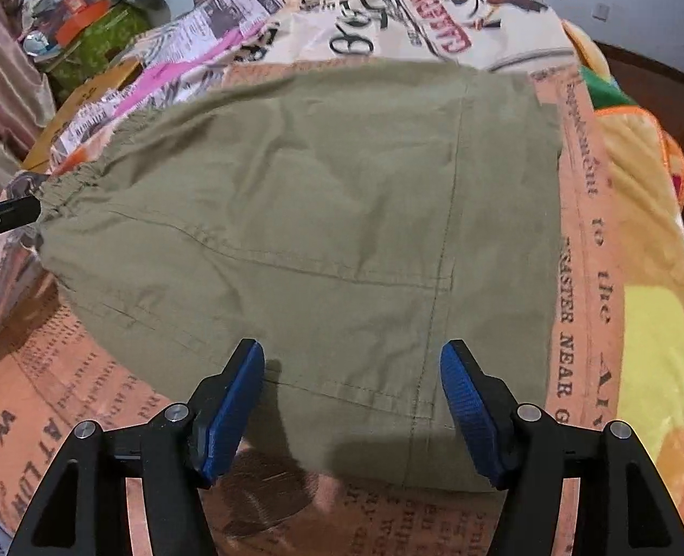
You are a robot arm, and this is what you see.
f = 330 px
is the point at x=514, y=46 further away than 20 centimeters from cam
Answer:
Yep.
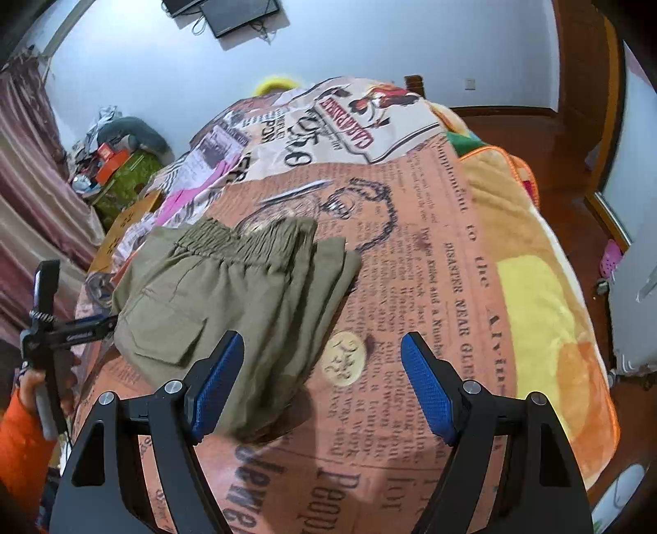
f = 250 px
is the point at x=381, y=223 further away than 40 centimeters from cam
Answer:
Nope.
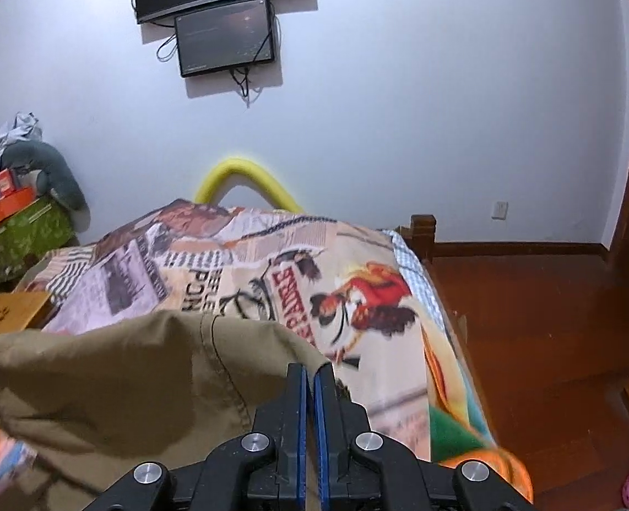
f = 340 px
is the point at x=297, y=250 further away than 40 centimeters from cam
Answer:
Yep.
